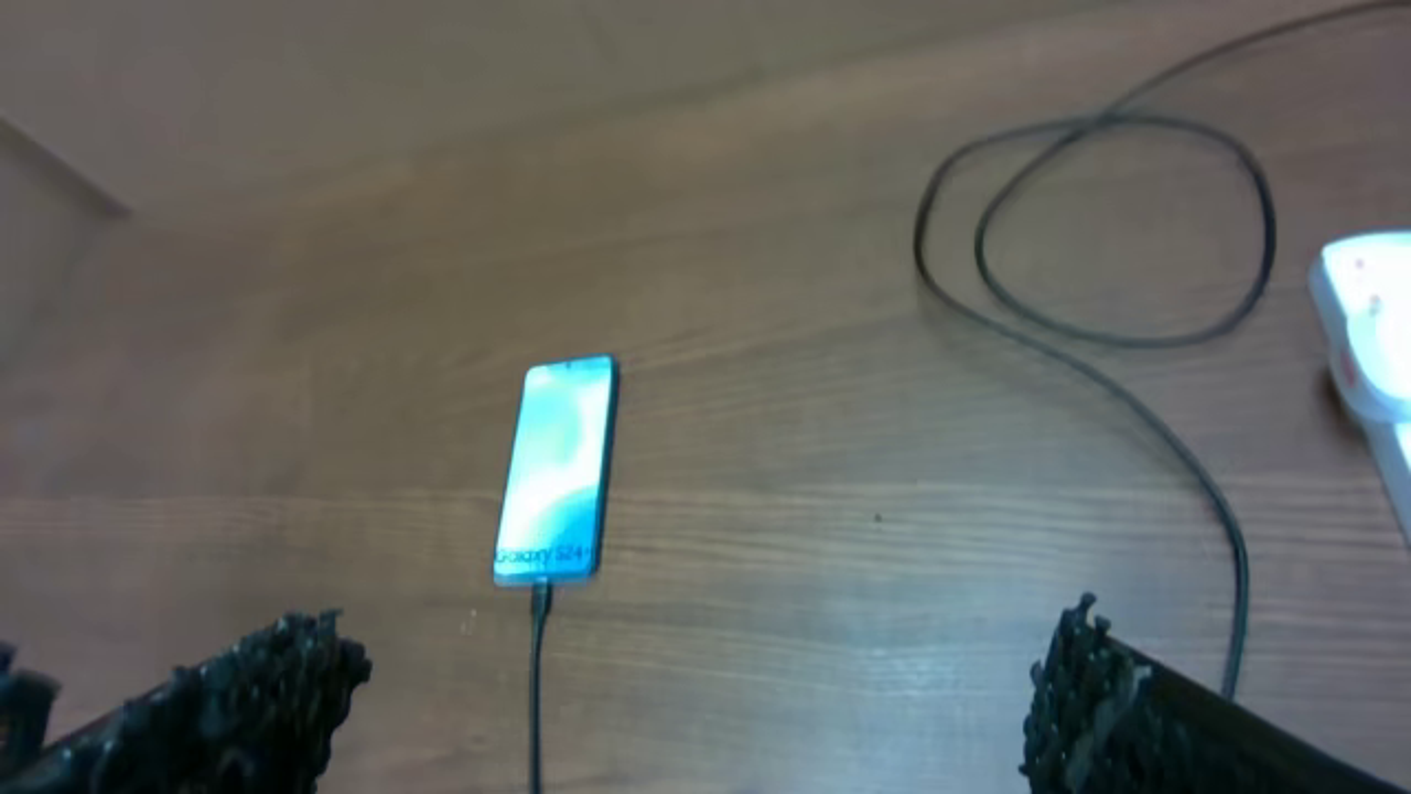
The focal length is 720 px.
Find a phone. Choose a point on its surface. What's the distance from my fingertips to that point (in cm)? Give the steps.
Where the fingertips would meet: pixel (697, 657), depth ≈ 9.5 cm
Phone: pixel (556, 488), depth ≈ 47.9 cm
Ahead = object depth - fingertip depth = 47.9 - 9.5 = 38.4 cm
Right of the fingertips ≈ -9.5 cm
Down from the fingertips ≈ 2.8 cm
Total distance = √(ahead² + right² + down²) = √(38.4² + (-9.5)² + 2.8²) = 39.7 cm
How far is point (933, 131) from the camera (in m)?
0.523
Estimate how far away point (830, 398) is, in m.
0.451
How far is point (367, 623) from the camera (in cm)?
49.0
